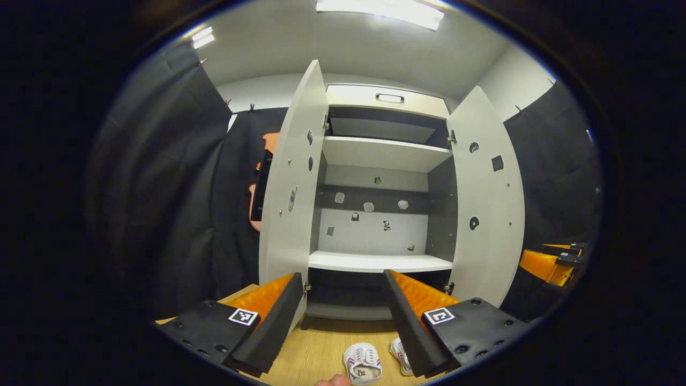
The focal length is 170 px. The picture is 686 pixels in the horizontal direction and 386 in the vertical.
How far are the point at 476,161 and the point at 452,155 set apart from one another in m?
0.178

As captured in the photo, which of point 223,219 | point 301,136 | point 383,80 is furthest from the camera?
point 383,80

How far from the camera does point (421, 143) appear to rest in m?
0.769

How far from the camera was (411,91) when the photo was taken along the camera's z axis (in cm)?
54.7

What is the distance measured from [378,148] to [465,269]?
1.762 feet

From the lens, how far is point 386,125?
26.52 inches

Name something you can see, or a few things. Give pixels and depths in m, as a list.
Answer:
- white shoe cabinet (381, 262): 0.537 m
- handle (390, 95): 0.548 m

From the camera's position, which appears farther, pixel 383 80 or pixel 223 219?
pixel 383 80

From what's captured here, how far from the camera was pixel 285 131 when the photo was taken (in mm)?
272

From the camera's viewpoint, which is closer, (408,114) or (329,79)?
(408,114)

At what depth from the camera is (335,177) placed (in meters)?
0.798

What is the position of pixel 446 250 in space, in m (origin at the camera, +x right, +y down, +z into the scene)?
(0.371, 0.223, 0.503)

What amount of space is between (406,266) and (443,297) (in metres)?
0.437

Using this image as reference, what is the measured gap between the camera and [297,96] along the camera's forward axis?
297mm

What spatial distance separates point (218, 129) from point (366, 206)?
1.085 meters

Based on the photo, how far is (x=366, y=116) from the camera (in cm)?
63.4

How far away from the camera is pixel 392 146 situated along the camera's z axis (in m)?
0.562

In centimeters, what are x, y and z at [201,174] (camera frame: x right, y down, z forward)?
(-80.4, -13.2, 72.1)
